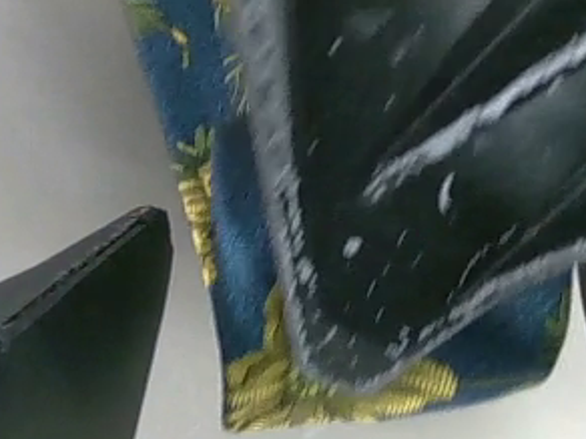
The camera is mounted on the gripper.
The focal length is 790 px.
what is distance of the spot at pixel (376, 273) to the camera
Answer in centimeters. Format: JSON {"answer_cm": 9.2}
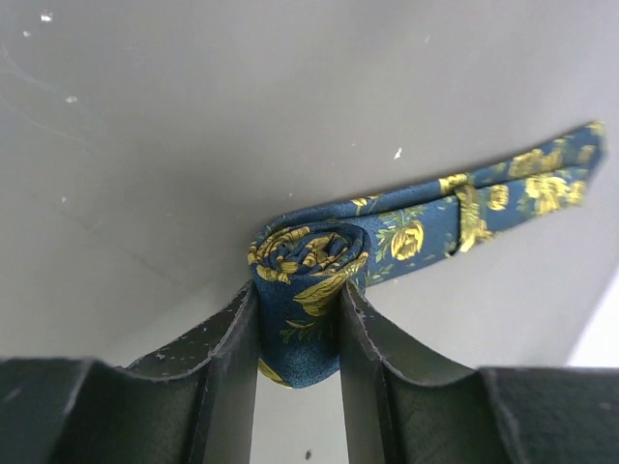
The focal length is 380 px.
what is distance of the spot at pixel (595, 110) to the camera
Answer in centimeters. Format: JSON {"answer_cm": 33.2}
